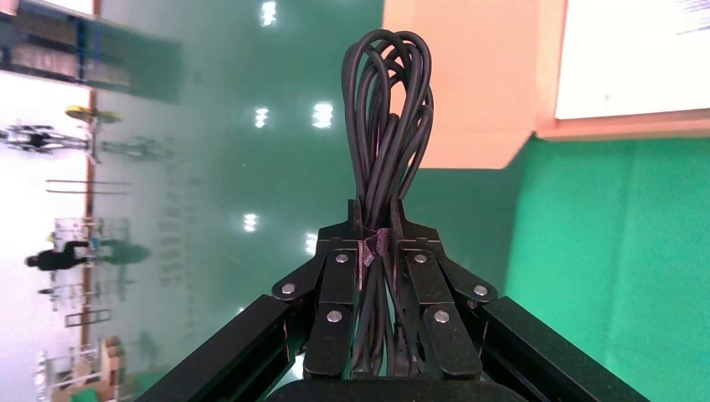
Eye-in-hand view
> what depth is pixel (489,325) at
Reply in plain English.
The depth is 98mm.
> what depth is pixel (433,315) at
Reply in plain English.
The depth is 93mm.
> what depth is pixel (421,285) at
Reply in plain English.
The depth is 105mm.
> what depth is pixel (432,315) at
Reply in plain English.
The depth is 93mm.
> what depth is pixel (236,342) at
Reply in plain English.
The depth is 85mm.
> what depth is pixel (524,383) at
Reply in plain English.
The depth is 90mm.
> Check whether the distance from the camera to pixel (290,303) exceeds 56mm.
yes
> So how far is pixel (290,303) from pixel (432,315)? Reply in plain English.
Somewhere around 39mm.
